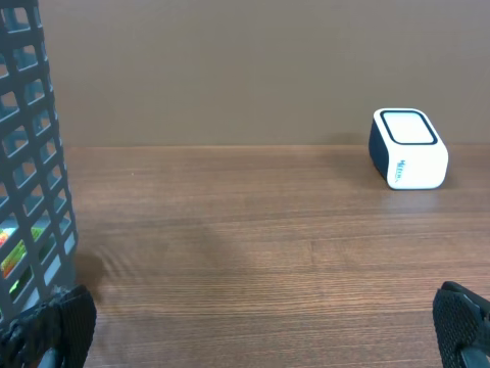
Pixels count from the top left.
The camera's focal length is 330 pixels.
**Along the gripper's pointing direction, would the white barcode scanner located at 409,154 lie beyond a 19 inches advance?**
No

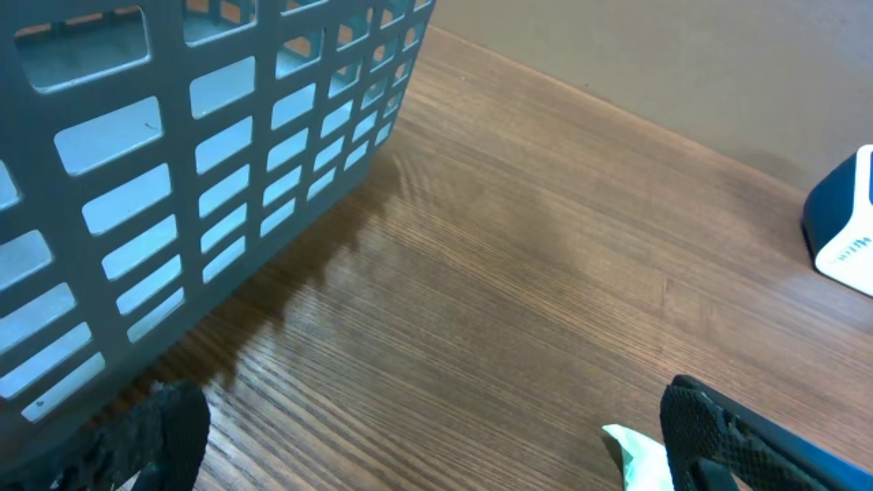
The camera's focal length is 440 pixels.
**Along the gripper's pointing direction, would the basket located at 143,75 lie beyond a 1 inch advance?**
Yes

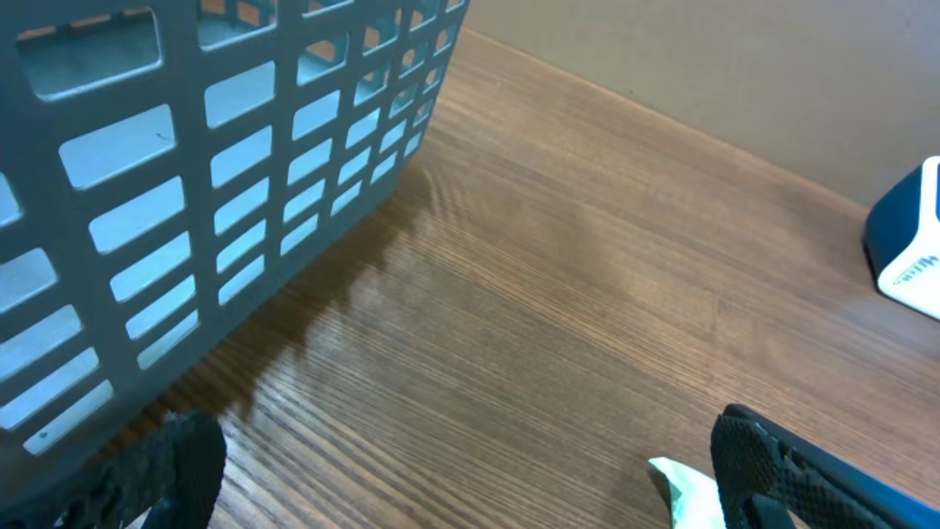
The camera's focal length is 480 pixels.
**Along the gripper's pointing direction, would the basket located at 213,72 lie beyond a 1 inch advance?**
Yes

